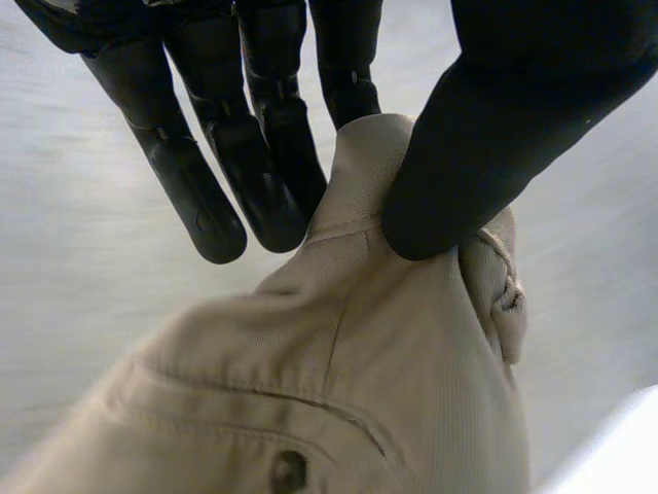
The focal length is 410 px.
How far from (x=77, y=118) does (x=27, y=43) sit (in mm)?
172

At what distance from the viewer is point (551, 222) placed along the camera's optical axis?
0.92 m

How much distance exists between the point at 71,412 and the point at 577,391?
801 mm

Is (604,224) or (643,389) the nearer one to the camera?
(643,389)

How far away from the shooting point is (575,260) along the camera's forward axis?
891 mm

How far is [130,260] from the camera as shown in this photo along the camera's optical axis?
56.5cm

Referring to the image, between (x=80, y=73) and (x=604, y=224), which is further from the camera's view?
(x=604, y=224)

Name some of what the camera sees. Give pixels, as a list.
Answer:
- dark button [289, 470]
- beige garment [391, 351]

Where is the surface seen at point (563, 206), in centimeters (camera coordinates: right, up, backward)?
(56.5, 10.7, -96.8)

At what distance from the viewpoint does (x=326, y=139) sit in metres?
0.80

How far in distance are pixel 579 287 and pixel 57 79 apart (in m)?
1.06

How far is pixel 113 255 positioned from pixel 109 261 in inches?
0.41

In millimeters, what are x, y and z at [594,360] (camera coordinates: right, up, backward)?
(515, -215, -778)

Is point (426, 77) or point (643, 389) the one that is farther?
point (426, 77)

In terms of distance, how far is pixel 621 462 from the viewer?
56.1cm

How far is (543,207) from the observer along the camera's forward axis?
0.94m

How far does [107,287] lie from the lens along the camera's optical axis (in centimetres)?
53.9

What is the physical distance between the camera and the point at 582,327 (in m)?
0.81
